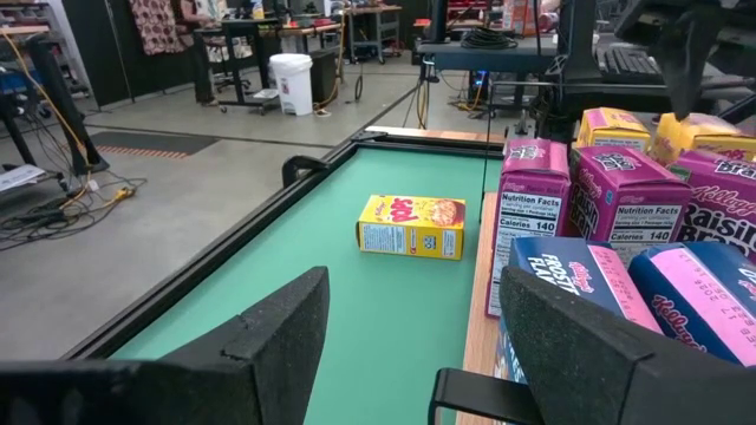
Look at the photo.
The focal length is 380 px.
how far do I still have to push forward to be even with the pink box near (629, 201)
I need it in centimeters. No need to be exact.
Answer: It's 11cm.
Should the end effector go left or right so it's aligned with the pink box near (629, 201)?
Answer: Right!
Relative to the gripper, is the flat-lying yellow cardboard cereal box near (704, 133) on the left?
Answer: No.
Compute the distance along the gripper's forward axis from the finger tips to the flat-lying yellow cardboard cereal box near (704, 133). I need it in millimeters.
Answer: Close to 197mm.
